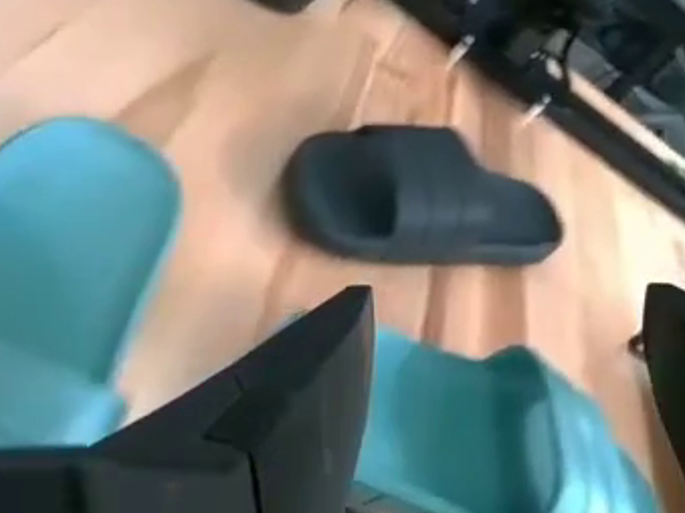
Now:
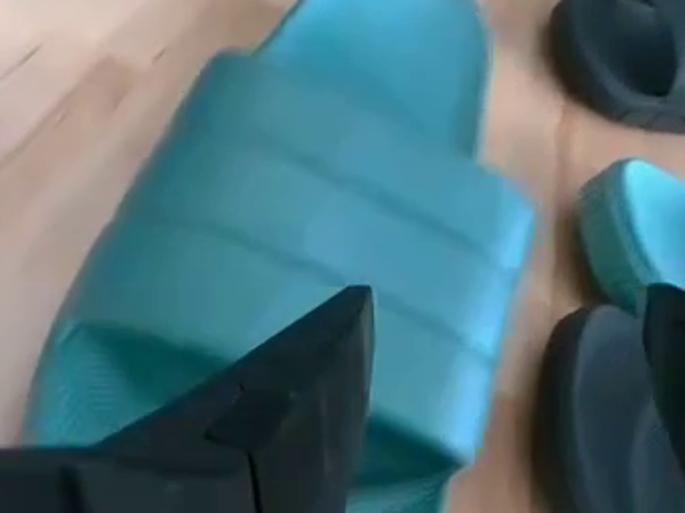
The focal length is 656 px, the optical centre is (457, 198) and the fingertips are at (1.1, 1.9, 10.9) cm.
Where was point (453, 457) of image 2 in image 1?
out of view
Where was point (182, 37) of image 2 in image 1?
out of view
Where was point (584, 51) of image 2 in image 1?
[309, 197]
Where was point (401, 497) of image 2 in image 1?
out of view
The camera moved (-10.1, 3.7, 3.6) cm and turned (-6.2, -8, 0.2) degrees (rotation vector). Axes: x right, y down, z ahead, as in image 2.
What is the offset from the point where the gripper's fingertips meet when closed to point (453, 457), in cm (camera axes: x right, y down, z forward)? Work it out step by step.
Match in image 1: out of view, so can't triangulate
Depth by eye ≈ 14.7 cm
Right of the camera = (x − centre x) × depth / focal length = (453 − 457) × 14.7 / 656 = -0.1 cm
Down from the camera = (y − centre y) × depth / focal length = (457 − 198) × 14.7 / 656 = 5.8 cm
From the fingertips = (right, down, depth) − fingertips = (-0.1, 5.8, 14.7) − (1.1, 1.9, 10.9) = (-1.2, 3.9, 3.8) cm
If I closed now, would that point be between the fingertips? no
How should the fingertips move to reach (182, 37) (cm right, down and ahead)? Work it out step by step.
Match in image 1: out of view, so can't triangulate
Depth by eye ≈ 23.7 cm
Right of the camera = (x − centre x) × depth / focal length = (182 − 457) × 23.7 / 656 = -9.9 cm
Down from the camera = (y − centre y) × depth / focal length = (37 − 198) × 23.7 / 656 = -5.8 cm
From the fingertips = (right, down, depth) − fingertips = (-9.9, -5.8, 23.7) − (1.1, 1.9, 10.9) = (-11.0, -7.7, 12.8) cm
If I closed now, would that point be between the fingertips? no
